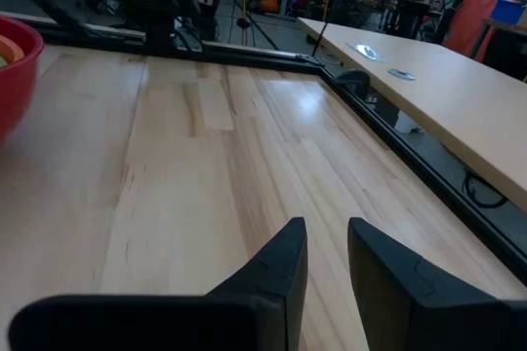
### Horizontal alignment with the red bowl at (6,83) requires moving which way, left or right?
Left.

### How far is the red bowl in front of your fingers, counting only the gripper's forward direction?
160 mm.

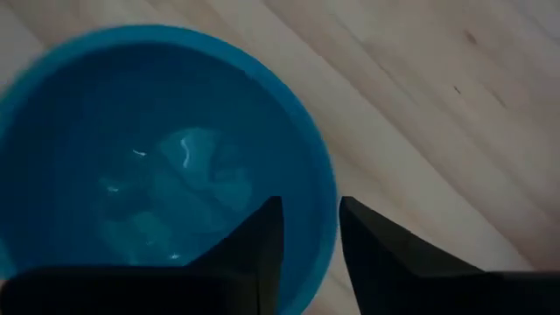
### Horizontal alignment with the blue bowl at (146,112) requires moving which way, left or right?
Left.

### How far is the blue bowl in front of your fingers, counting only the gripper's forward direction?
52 mm.

